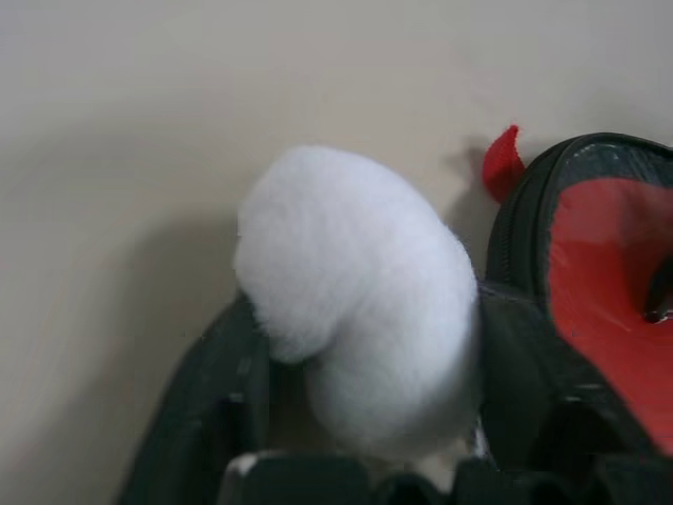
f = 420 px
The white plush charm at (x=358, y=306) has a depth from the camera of seven centimetres.
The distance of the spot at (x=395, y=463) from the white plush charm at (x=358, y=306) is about three centimetres.
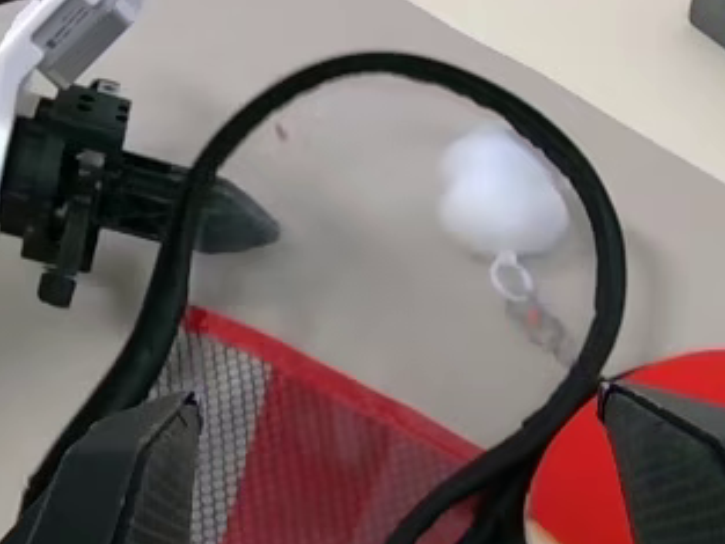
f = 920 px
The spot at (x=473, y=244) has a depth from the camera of forty-one centimetres.
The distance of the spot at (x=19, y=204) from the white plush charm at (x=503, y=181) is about twenty centimetres.
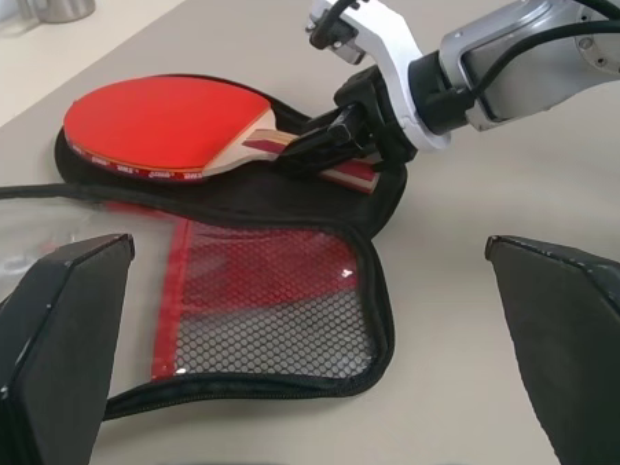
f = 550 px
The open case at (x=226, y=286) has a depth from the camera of thirty centimetres.
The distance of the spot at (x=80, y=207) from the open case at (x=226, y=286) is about thirteen centimetres.
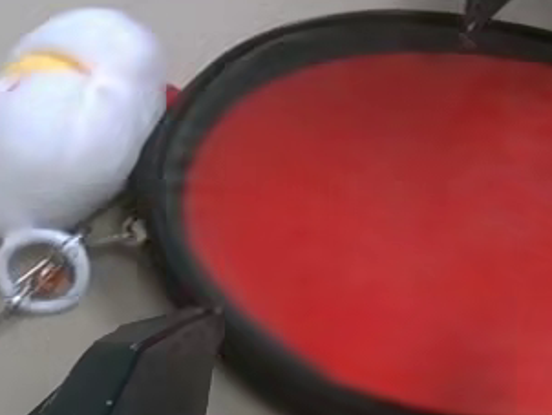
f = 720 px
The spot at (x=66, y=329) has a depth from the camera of nineteen centimetres.
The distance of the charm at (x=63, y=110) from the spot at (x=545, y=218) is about thirteen centimetres.
